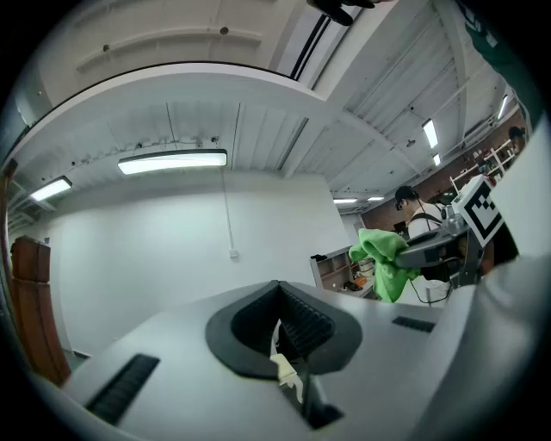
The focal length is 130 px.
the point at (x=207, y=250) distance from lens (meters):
1.35
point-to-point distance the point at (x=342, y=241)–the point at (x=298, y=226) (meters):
0.88
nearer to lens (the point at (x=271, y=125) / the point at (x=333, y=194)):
point at (x=271, y=125)
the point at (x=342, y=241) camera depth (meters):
2.06
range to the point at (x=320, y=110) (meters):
1.06
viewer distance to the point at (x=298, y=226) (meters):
1.86
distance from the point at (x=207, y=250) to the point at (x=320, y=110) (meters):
1.92
